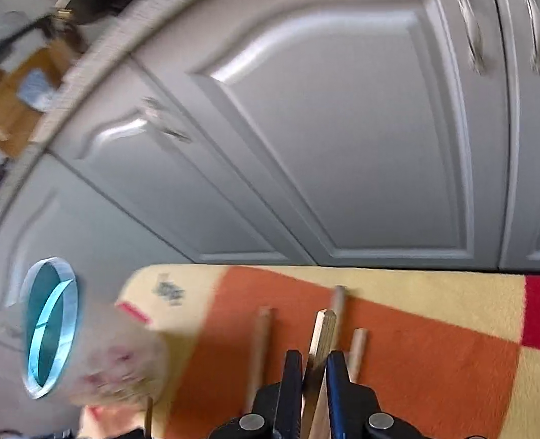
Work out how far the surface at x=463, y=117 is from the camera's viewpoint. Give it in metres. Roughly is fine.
The surface at x=463, y=117 sits about 0.32 m away.
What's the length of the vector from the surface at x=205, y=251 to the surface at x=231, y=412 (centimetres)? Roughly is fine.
About 76 cm apart.
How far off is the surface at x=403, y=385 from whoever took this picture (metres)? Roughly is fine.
It's about 0.16 m away.
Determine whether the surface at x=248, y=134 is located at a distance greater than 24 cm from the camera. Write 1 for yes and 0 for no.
1
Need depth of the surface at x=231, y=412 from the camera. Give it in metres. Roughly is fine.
Roughly 0.21 m from the viewpoint.
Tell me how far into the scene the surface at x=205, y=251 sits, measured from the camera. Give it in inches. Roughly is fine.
I'd estimate 37 in.
